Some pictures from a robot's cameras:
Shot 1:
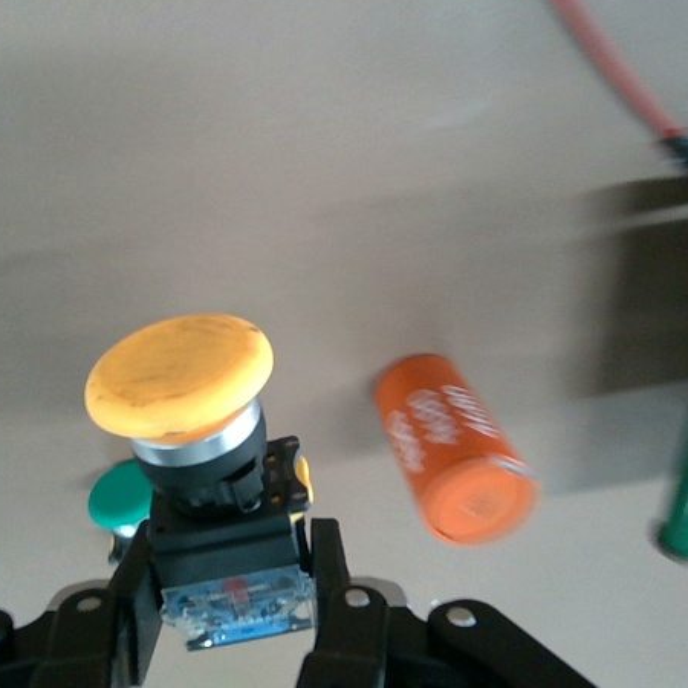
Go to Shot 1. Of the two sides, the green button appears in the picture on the left.
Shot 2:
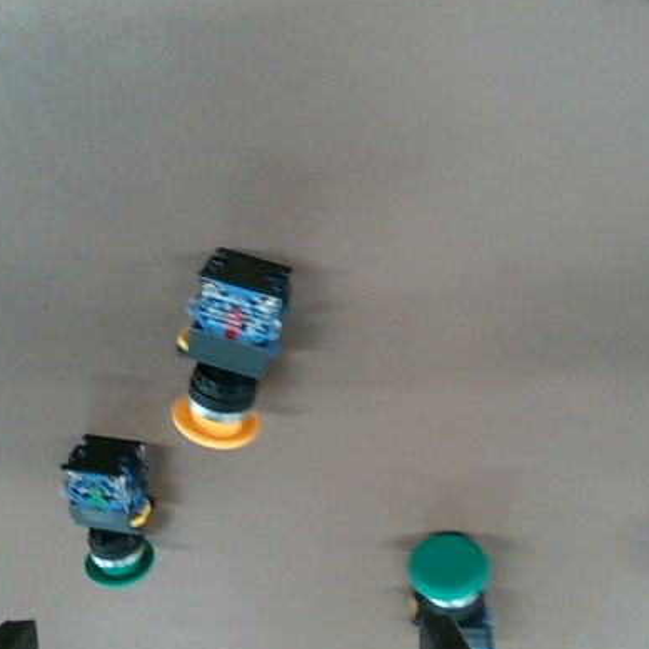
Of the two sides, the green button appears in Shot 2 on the right.
